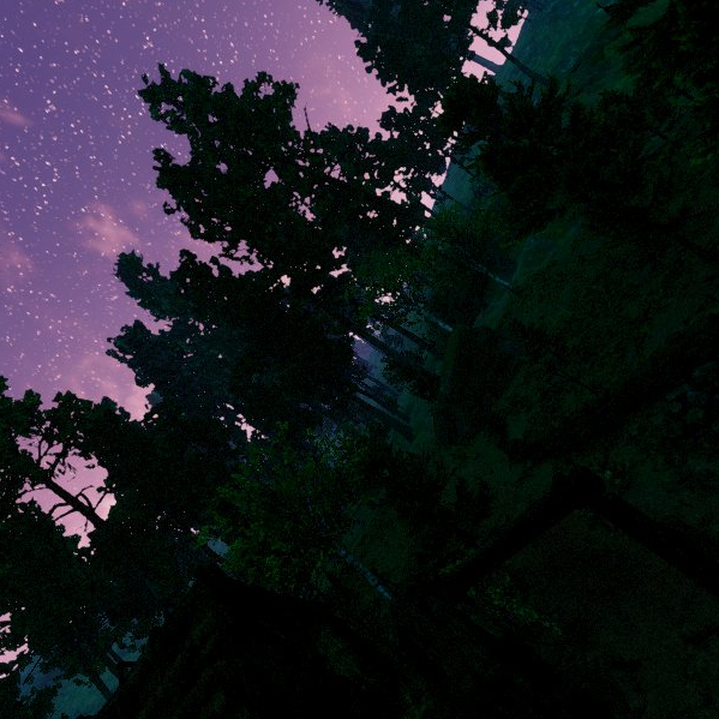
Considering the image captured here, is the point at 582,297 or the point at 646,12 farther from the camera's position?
the point at 646,12

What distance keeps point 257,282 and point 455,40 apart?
51.2 meters

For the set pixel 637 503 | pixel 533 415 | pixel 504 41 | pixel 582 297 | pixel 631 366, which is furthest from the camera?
pixel 504 41

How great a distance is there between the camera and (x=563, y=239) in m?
38.3

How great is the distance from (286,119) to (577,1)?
60282 millimetres

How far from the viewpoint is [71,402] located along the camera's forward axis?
4243 centimetres

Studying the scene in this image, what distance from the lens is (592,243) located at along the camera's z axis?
27.2 m

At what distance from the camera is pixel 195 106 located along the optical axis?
158 feet

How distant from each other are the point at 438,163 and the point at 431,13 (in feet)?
72.5

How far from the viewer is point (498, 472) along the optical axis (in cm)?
1993

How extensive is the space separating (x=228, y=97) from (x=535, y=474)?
56.9 m

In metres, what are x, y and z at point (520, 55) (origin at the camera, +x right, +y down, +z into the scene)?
(33.24, -62.63, 78.93)

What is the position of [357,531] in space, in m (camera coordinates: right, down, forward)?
(-0.26, 18.91, 42.27)

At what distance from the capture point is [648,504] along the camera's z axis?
361 inches

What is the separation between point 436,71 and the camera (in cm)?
5712

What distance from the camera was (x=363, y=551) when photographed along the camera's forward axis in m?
30.8

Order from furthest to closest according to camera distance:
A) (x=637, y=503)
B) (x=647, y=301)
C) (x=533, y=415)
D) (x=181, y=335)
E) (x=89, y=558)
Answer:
(x=181, y=335)
(x=89, y=558)
(x=533, y=415)
(x=647, y=301)
(x=637, y=503)

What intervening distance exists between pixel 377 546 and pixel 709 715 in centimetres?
2508

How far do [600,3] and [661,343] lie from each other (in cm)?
7628

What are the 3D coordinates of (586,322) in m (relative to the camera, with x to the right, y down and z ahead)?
(12.86, -2.07, 21.73)

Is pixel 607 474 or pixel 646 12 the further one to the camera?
pixel 646 12

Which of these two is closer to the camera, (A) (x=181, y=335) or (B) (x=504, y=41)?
(B) (x=504, y=41)

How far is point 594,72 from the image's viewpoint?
49907 mm
